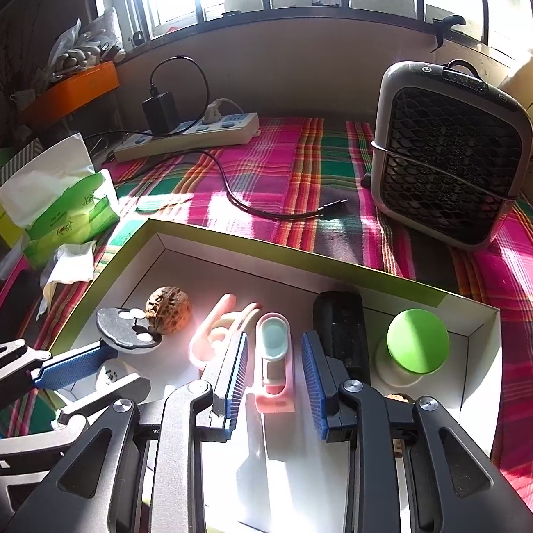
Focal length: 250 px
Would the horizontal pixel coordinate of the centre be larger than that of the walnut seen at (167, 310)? yes
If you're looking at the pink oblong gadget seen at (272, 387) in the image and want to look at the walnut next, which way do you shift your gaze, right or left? left
